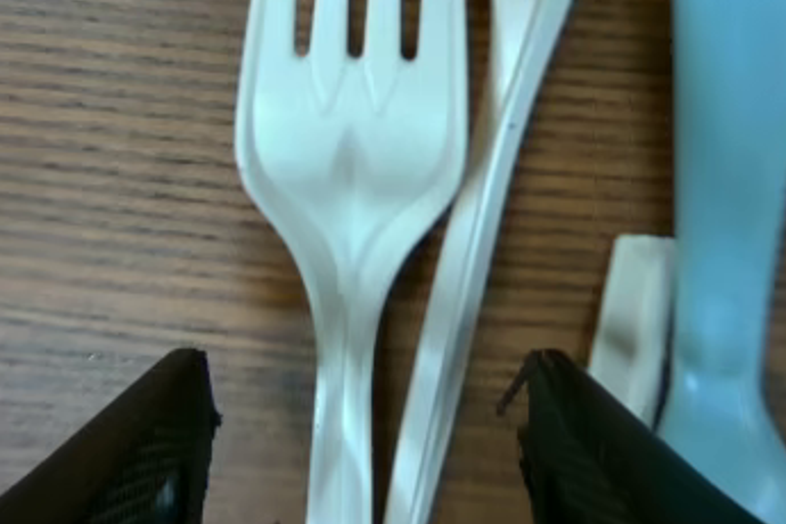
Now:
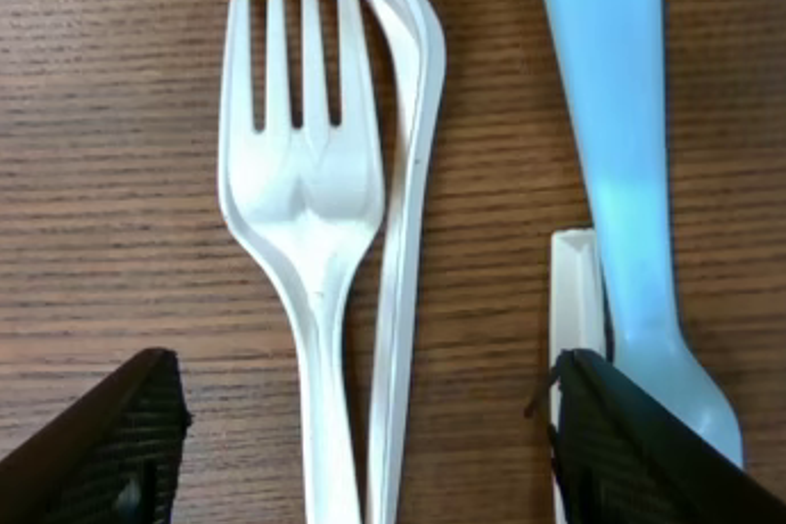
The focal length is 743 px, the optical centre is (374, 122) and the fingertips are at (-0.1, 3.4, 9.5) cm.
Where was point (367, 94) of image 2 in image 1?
[458, 21]
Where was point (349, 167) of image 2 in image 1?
[422, 118]
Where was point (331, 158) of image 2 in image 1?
[398, 103]
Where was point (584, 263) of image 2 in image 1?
[654, 280]
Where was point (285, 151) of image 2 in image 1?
[335, 85]
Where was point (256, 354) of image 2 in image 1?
[211, 329]
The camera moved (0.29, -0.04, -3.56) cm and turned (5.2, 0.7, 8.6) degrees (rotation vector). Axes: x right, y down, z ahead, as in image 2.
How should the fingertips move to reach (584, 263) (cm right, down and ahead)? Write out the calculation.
In image 1: (654, 280)
Lens distortion: small
Without the rotation = (654, 280) rotated by (-5.2, -0.7, -8.6) degrees = (675, 307)
Parallax in x = 675 − 584 = 91 px
Pixels from centre = 675 − 374 = 301 px
Depth = (focal length × move right − pixels from centre × move ahead) ÷ parallax = (743 × 0.29 − 301 × (-3.56)) ÷ 91 = (215.47 − (-1071.56)) ÷ 91 = 1287.03 ÷ 91 = 14.1 cm
Right of the camera = (x − centre x) × depth ÷ focal length = (584 − 374) × 14.1 ÷ 743 = 4.0 cm
Down from the camera = (y − centre y) × depth ÷ focal length = (263 − 122) × 14.1 ÷ 743 = 2.7 cm
From the fingertips = (right, down, depth) − fingertips = (4.0, 2.7, 14.1) − (-0.1, 3.4, 9.5) = (4.1, -0.7, 4.6) cm
Between the fingers? no
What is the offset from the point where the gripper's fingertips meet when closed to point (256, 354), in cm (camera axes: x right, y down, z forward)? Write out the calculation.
In image 1: (211, 329)
Lens distortion: small
Without the rotation = (211, 329) rotated by (-5.2, -0.7, -8.6) degrees = (235, 428)
Parallax in y = 428 − 354 = 74 px
Pixels from centre = 428 − 122 = 306 px
Depth = (focal length × move down − pixels from centre × move ahead) ÷ parallax = (743 × (-0.04) − 306 × (-3.56)) ÷ 74 = (-29.72 − (-1089.36)) ÷ 74 = 1059.64 ÷ 74 = 14.3 cm
Right of the camera = (x − centre x) × depth ÷ focal length = (256 − 374) × 14.3 ÷ 743 = -2.3 cm
Down from the camera = (y − centre y) × depth ÷ focal length = (354 − 122) × 14.3 ÷ 743 = 4.5 cm
From the fingertips = (right, down, depth) − fingertips = (-2.3, 4.5, 14.3) − (-0.1, 3.4, 9.5) = (-2.2, 1.1, 4.8) cm
Between the fingers? no
